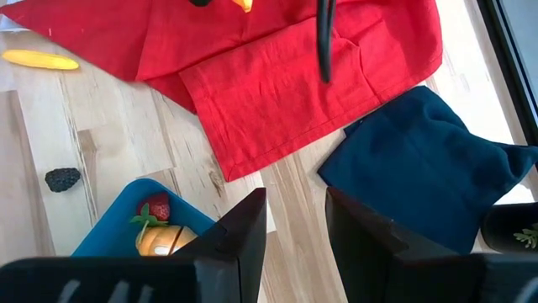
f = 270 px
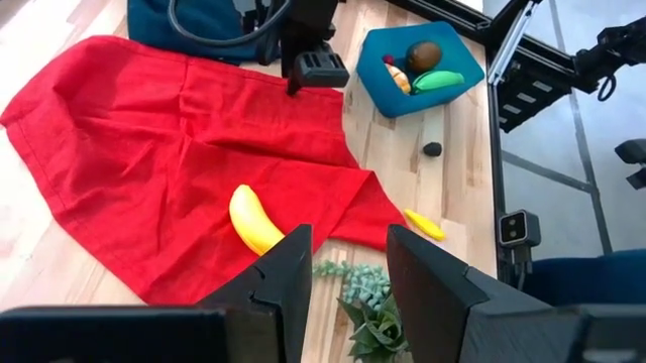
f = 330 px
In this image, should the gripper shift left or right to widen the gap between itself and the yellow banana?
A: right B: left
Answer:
B: left
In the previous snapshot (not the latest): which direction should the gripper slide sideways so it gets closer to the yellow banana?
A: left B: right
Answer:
A: left
